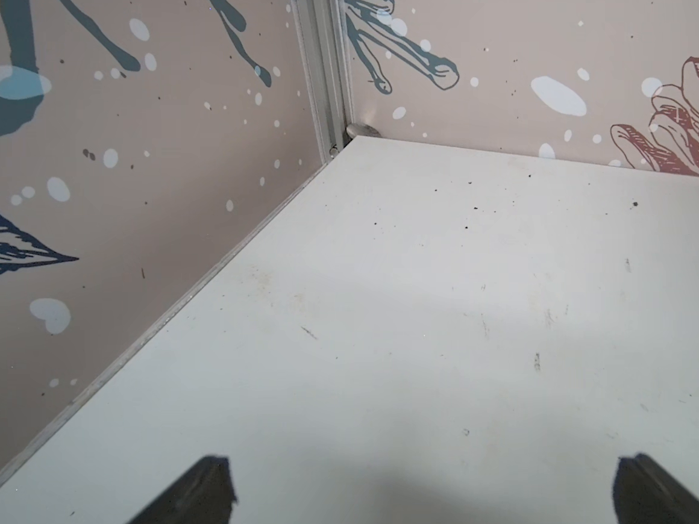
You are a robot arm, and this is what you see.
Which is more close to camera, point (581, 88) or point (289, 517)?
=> Point (289, 517).
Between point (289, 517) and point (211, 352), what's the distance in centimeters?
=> 11.5 centimetres.
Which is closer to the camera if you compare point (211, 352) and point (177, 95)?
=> Point (211, 352).
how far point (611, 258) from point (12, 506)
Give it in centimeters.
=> 37.3 centimetres.
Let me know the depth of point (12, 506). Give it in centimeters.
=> 22.8 centimetres.
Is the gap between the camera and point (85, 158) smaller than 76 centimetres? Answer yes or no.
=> Yes.
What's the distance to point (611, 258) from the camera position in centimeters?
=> 27.8 centimetres.
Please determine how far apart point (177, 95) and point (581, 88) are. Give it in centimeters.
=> 38.4 centimetres.
